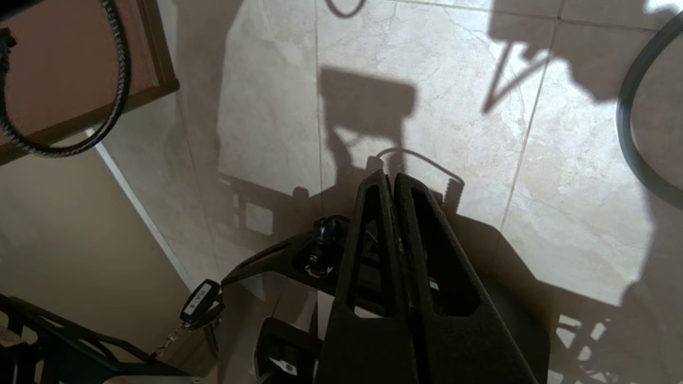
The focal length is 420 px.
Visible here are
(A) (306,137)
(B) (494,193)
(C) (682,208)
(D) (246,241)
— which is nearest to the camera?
(C) (682,208)

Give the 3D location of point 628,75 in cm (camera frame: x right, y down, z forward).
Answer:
(30.3, -12.3, 43.2)

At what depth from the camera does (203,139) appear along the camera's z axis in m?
0.833

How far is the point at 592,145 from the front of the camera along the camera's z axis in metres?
0.485

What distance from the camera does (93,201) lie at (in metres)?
0.989

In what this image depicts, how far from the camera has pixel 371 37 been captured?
55.7 cm

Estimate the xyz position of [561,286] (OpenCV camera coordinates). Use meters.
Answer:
(0.323, 0.140, 0.601)

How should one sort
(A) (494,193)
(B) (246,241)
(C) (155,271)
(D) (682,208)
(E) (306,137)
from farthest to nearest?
(C) (155,271) > (B) (246,241) > (E) (306,137) > (A) (494,193) > (D) (682,208)

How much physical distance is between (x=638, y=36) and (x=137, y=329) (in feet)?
4.033

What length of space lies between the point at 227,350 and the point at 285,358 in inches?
5.50

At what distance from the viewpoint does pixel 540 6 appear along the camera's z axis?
443 mm

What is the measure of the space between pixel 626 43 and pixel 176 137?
77.3 cm

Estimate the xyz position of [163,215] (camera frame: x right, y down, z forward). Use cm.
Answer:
(-44.1, 5.9, 105.8)

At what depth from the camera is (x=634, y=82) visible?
0.431 metres

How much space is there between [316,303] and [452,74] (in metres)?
0.327

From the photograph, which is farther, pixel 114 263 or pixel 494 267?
pixel 114 263

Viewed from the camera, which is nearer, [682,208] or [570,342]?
[682,208]

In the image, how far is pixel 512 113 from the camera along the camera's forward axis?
51.3 centimetres

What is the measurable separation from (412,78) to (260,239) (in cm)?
50.8

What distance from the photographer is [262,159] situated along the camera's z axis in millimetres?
782

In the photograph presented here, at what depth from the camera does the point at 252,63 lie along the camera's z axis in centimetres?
68.0

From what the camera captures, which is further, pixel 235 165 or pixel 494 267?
pixel 235 165

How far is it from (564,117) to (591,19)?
0.108 metres
